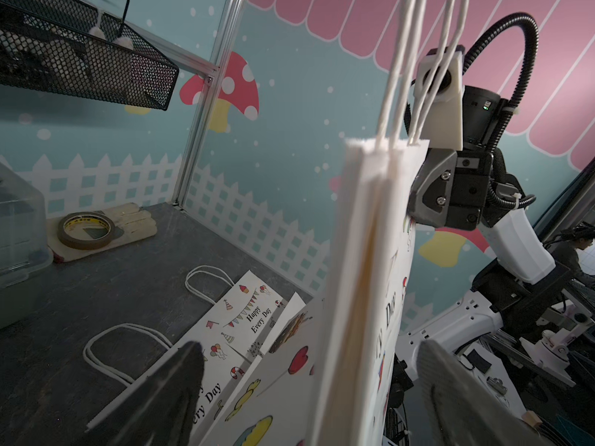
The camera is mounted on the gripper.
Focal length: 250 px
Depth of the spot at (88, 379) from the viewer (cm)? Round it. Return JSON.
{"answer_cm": 38}
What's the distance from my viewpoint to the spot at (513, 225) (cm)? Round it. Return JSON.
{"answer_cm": 34}
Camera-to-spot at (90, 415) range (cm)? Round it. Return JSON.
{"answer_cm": 35}
